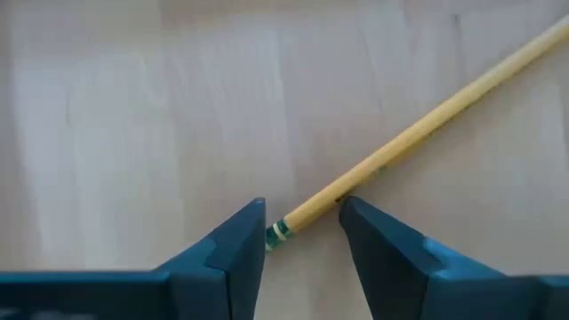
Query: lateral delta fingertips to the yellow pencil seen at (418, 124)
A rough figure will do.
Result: 3 centimeters right
